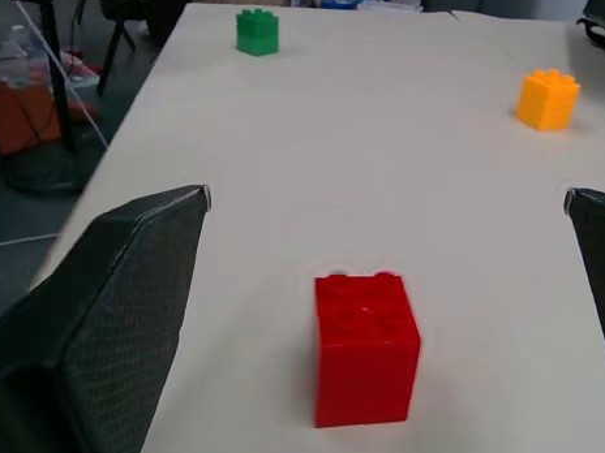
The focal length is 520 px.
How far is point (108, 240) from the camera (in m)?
0.070
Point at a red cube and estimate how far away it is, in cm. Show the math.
Location: (367, 348)
Edges: (367, 275), (367, 423)
Size in pixels = 423 - 275 = 148 px
Physical size: about 4.9 cm
Depth = focal length * physical size / size in pixels = 520 * 4.9 / 148 = 17.2 cm
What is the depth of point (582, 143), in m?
0.407
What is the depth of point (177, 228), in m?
0.086
